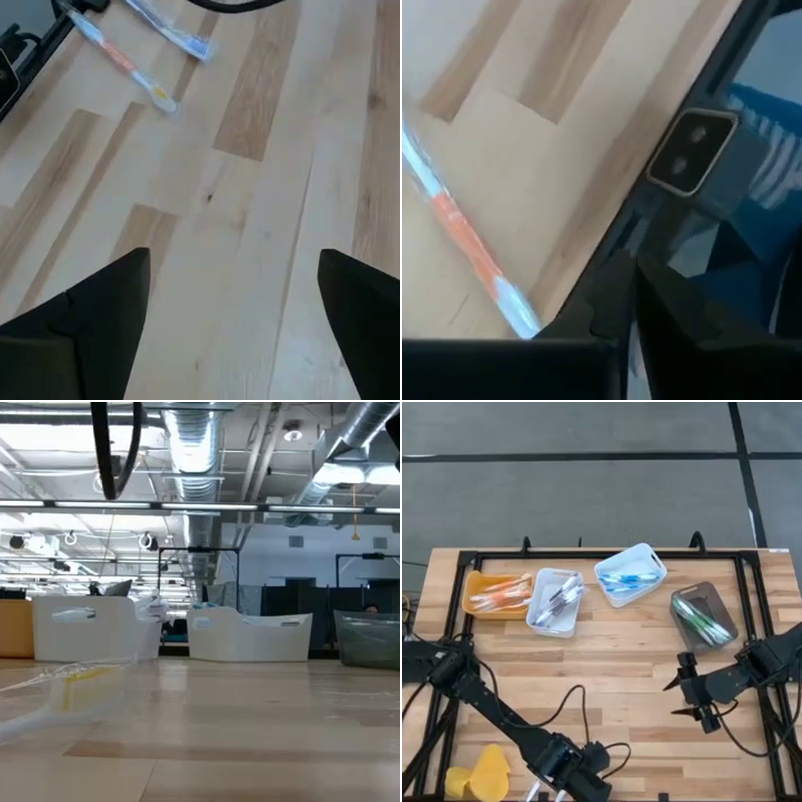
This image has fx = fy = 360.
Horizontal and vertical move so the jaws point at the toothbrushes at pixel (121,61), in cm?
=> Left: 9 centimeters / up: 6 centimeters.
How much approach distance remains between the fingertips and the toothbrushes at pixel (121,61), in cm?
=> 30 centimeters.
